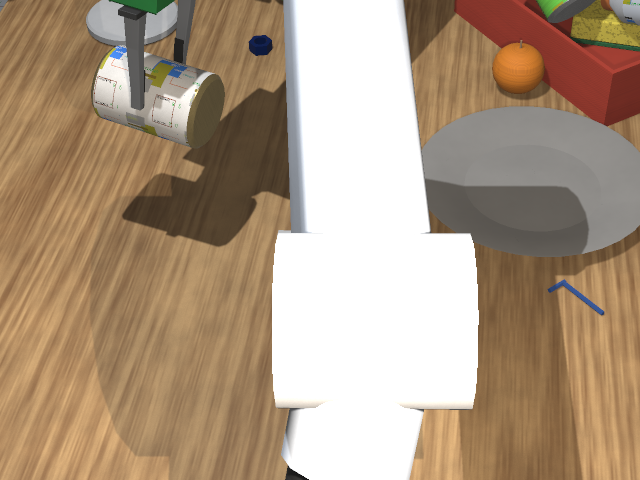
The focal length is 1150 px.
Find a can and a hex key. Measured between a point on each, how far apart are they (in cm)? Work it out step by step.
Can: pixel (167, 100), depth ≈ 106.9 cm
Hex key: pixel (577, 294), depth ≈ 112.2 cm
Difference across the image ≈ 43.4 cm
Depth difference = 112.2 - 106.9 = 5.3 cm
Straight-line distance = sqrt(difference across the image^2 + depth difference^2) = sqrt(43.4^2 + 5.3^2) = 43.7 cm
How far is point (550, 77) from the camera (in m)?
1.380
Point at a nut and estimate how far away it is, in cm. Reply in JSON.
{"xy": [260, 45], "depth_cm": 144.4}
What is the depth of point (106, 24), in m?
1.488
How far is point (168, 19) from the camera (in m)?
1.493
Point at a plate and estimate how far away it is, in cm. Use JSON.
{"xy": [533, 181], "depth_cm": 125.0}
